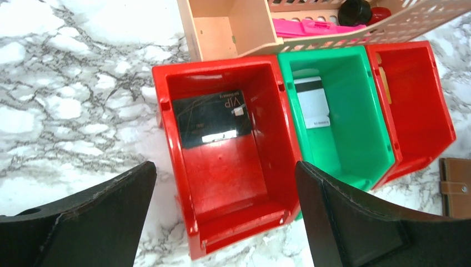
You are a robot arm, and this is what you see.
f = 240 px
Operator: Verify: TCP axis passes within 30 millimetres of the dark card seen at (211, 116).
Robot: No.
Operator: Given the gripper's current pointing direction, how far ahead of the fingertips is the dark card seen at (211, 116) in mm? Digits only.
Robot: 119
